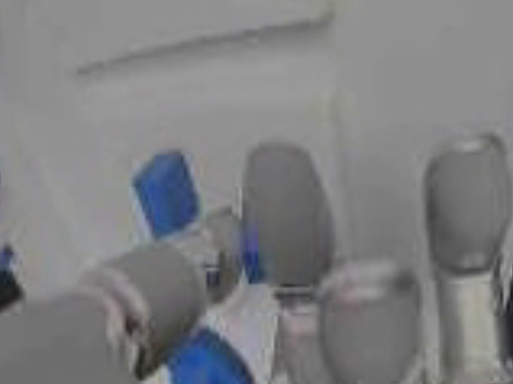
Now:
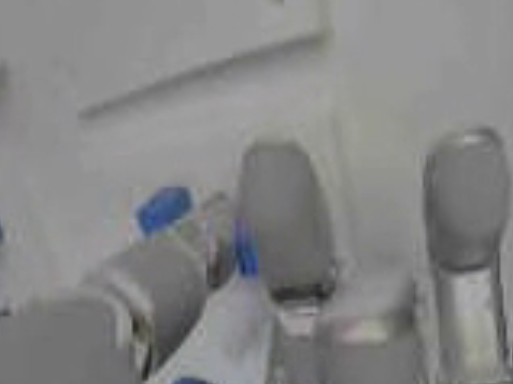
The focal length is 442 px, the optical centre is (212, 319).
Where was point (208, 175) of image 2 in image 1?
[208, 150]
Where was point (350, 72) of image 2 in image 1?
[354, 55]
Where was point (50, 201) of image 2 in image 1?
[47, 150]
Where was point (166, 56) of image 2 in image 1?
[161, 25]
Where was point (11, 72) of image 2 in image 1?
[1, 23]
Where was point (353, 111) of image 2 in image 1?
[356, 94]
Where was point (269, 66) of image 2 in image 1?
[270, 40]
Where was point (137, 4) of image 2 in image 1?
out of view
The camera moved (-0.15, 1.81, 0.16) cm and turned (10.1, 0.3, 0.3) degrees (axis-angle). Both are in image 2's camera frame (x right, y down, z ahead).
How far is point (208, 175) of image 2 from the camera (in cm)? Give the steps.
Match in image 1: (208, 150)
Lens distortion: too large to triangulate
Depth ≈ 14.6 cm
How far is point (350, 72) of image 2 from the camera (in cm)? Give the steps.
Match in image 1: (354, 55)
Lens distortion: too large to triangulate
Depth ≈ 11.1 cm
